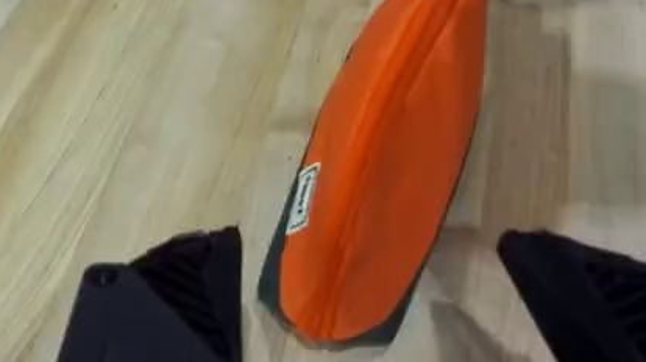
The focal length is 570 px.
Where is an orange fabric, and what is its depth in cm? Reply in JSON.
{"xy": [400, 106], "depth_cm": 25.8}
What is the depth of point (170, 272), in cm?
16.8
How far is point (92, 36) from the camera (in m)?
0.43
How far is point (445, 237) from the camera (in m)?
0.32
